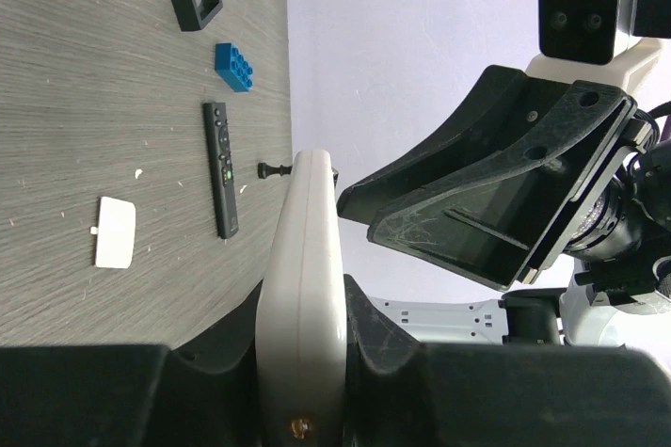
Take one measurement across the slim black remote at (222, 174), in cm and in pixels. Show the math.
Real size ≈ 15.0 cm
Endpoints: (213, 103), (230, 237)
Apparent size = sqrt((230 - 213)^2 + (237 - 103)^2) = 135 px
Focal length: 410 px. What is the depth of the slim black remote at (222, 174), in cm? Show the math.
Depth = focal length * real size / apparent size = 410 * 15.0 / 135 = 45.6 cm
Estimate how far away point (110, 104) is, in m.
0.289
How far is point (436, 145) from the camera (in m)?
0.203
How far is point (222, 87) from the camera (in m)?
0.477
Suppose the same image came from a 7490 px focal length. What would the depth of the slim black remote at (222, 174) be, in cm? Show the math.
Depth = focal length * real size / apparent size = 7490 * 15.0 / 135 = 832.2 cm
